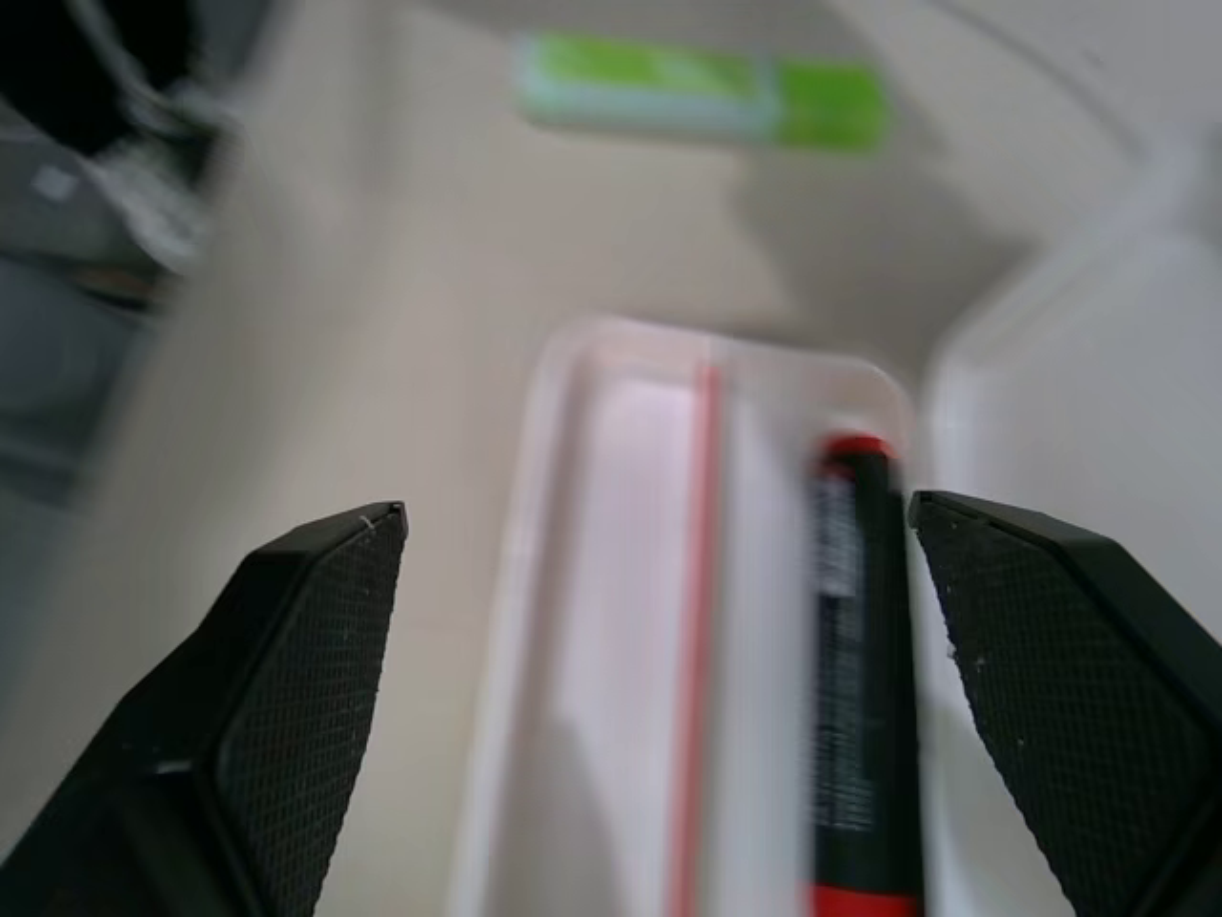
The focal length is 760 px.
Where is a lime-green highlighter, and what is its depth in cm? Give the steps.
Pixel: (579, 81)
Opposite edges: (517, 75), (886, 109)
Apparent size = sqrt((886 - 517)^2 + (109 - 75)^2) = 371 px
Actual size: about 11.3 cm
Distance from the camera = focal length * actual size / apparent size = 760 * 11.3 / 371 = 23.1 cm
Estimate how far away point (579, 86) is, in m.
0.213
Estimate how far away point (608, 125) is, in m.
0.218
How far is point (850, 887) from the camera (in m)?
0.142
